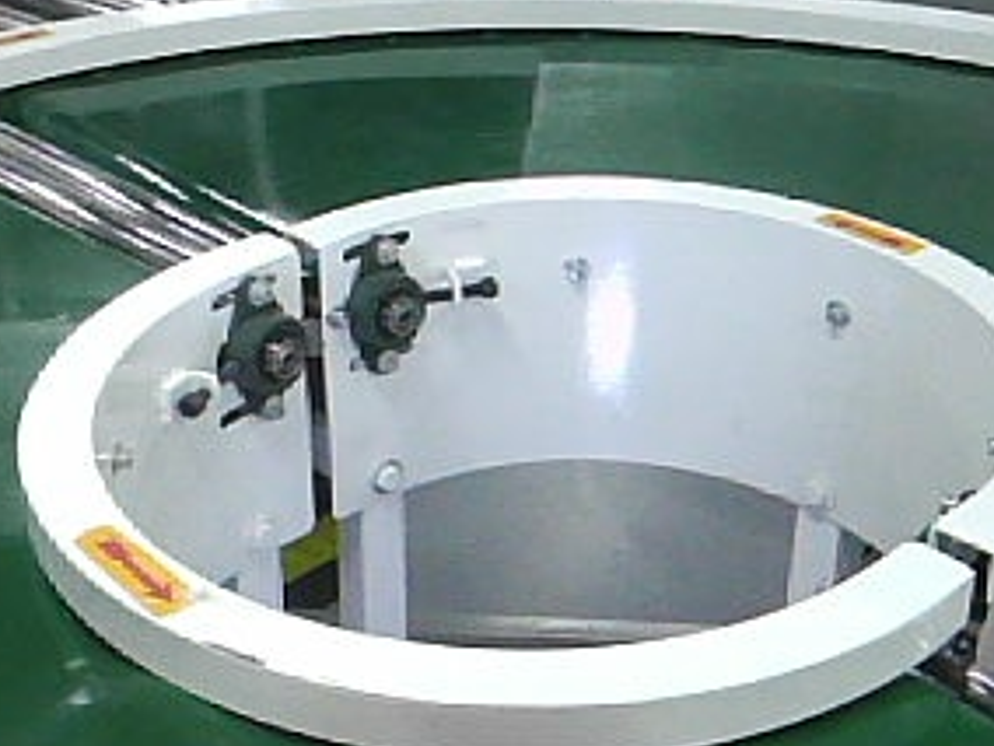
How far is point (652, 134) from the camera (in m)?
1.519
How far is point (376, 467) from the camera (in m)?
1.306
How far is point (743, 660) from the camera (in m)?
0.783
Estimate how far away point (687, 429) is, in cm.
134.4
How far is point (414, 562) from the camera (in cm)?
136.3
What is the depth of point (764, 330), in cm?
127.4
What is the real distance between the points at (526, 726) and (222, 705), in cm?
14.5
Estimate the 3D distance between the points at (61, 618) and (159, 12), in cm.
92.4
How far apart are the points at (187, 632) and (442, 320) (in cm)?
52.3
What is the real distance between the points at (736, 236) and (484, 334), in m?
0.206
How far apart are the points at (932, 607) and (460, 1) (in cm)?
107.7
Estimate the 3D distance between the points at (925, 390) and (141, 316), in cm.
52.3
